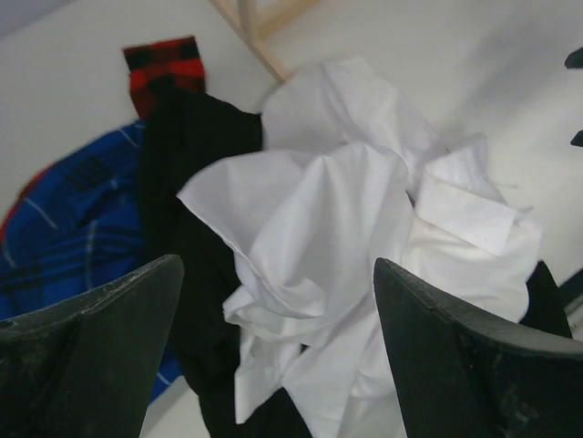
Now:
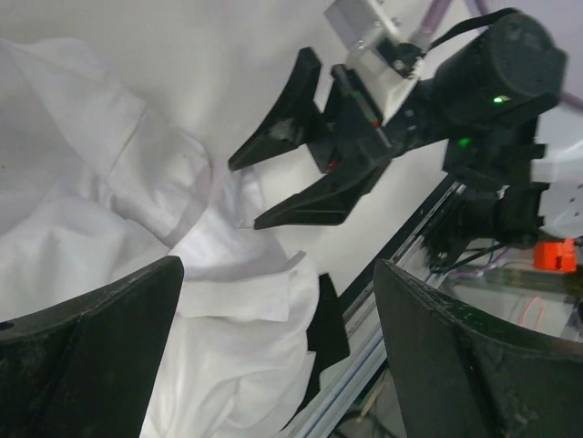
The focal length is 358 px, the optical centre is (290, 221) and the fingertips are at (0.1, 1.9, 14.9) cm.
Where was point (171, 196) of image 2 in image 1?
[416, 154]
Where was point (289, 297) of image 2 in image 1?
[508, 238]
